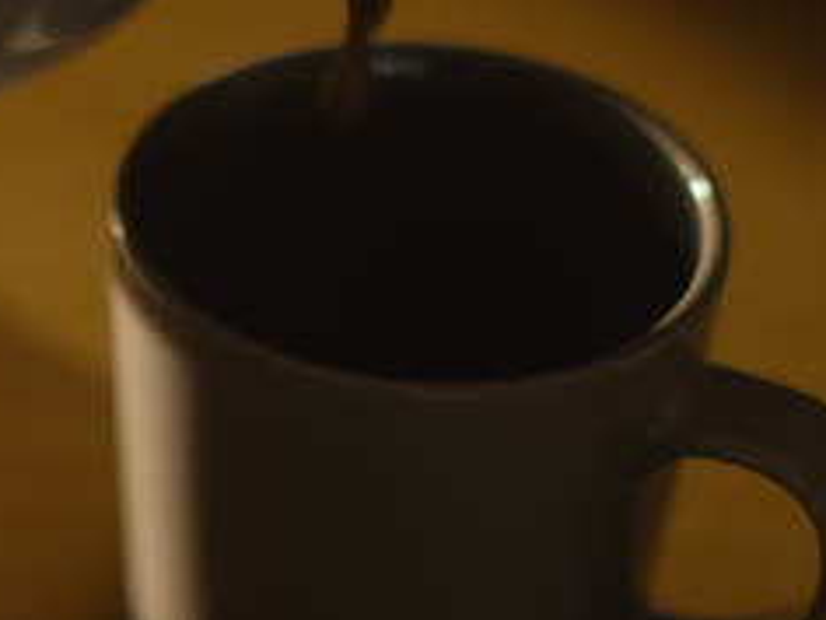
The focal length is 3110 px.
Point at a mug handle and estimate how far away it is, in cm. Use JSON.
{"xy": [810, 478], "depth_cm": 42.4}
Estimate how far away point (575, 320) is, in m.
0.476
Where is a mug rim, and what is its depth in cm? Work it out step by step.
Location: (460, 387)
Opposite edges: (117, 246), (726, 232)
Size in the image = sqrt((726 - 117)**2 + (246 - 232)**2) = 609 px
Actual size ~ 8.5 cm
Depth = focal length * actual size / size in the image = 3110 * 8.5 / 609 = 43.4 cm
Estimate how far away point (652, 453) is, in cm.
42.8
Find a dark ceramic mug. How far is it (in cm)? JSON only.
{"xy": [435, 495], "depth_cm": 42.1}
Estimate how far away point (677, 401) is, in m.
0.425
